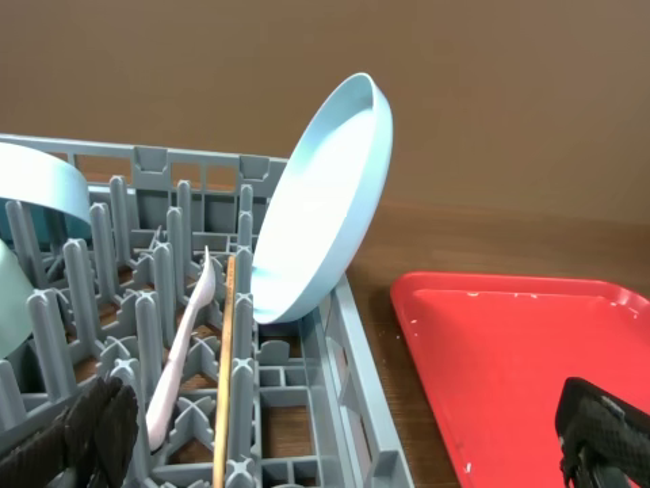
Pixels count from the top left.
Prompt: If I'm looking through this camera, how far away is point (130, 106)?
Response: about 22.2 in

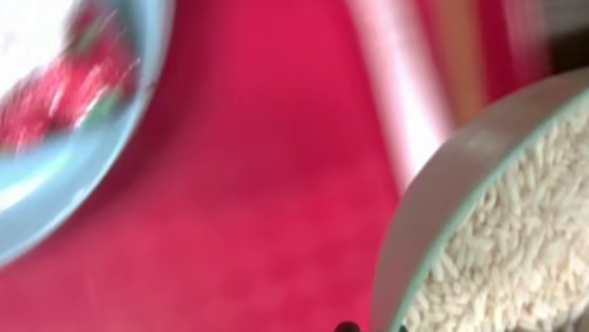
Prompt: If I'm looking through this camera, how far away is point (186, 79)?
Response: about 7.1 in

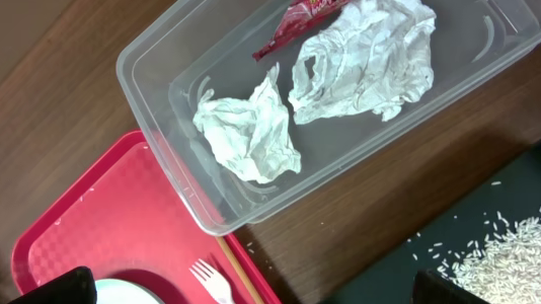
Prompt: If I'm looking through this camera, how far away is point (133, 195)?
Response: about 15.3 in

